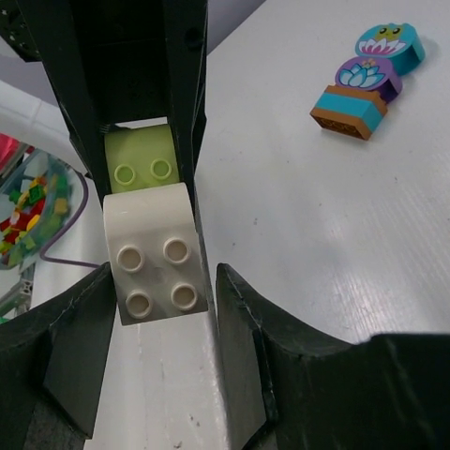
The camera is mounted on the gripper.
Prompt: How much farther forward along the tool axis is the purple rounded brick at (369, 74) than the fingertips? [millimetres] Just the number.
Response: 280

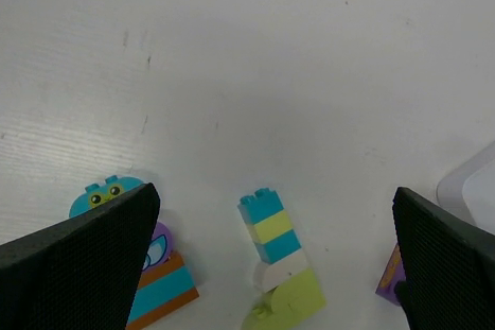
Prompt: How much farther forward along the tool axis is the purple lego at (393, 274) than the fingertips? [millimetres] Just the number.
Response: 86

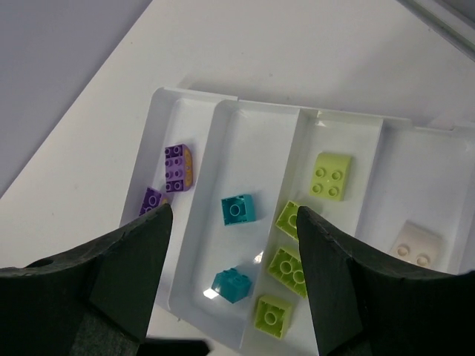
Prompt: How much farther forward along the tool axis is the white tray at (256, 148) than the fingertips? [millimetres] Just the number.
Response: 168

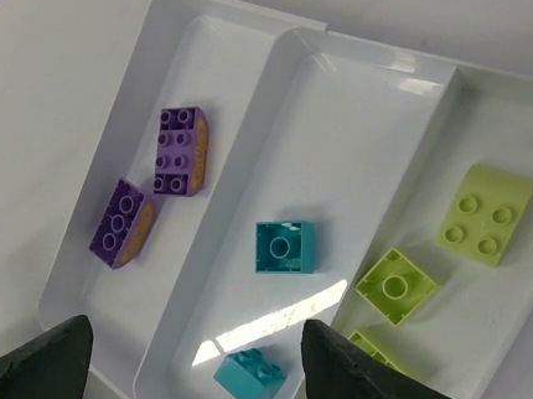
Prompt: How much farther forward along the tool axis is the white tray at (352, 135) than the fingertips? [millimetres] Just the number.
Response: 169

